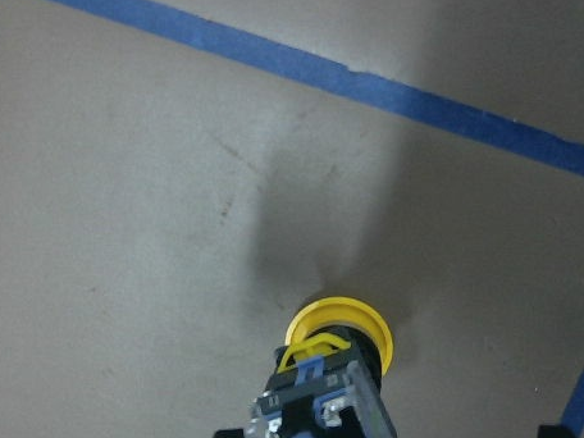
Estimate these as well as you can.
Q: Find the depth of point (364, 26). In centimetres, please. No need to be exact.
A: 19 centimetres
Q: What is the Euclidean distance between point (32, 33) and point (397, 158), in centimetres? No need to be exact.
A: 13 centimetres
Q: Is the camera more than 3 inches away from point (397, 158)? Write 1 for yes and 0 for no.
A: 1
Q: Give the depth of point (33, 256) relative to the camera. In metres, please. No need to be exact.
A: 0.22 metres
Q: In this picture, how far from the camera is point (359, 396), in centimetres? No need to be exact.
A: 15 centimetres
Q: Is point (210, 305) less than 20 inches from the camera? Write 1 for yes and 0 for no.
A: 1
